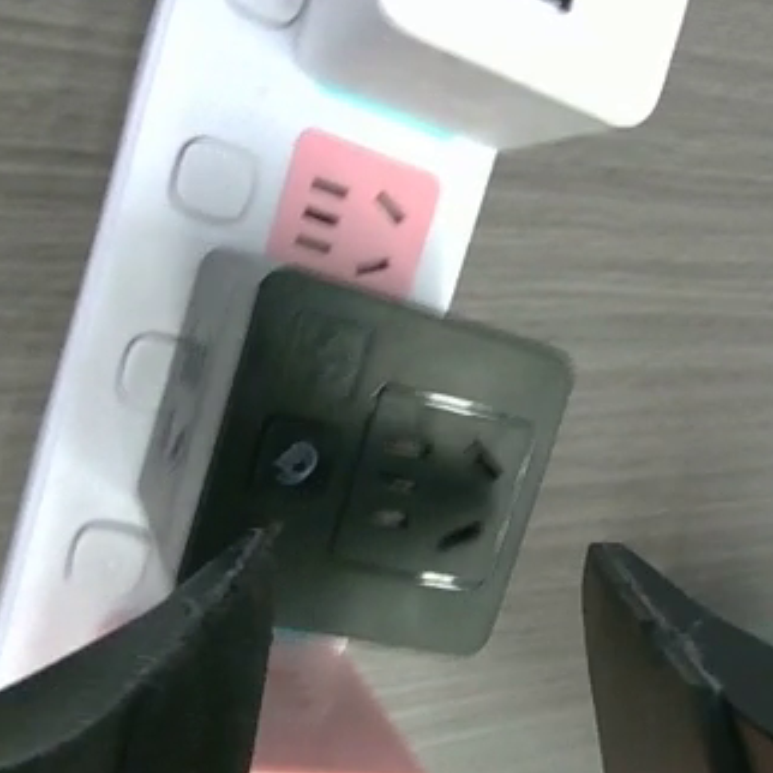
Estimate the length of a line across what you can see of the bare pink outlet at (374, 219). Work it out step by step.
Physical size ≈ 3.3 cm
Endpoints: (285, 190), (426, 237)
Size in pixels = √((426 − 285)² + (237 − 190)²) = 149 px
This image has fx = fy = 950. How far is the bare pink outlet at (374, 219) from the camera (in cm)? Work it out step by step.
Distance from the camera = focal length × physical size ÷ size in pixels = 950 × 3.3 ÷ 149 = 21.0 cm
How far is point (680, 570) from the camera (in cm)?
29.9
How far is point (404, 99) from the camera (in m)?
0.187
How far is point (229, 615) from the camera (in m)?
0.120
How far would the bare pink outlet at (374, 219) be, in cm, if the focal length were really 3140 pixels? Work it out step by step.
Distance from the camera = focal length × physical size ÷ size in pixels = 3140 × 3.3 ÷ 149 = 69.5 cm
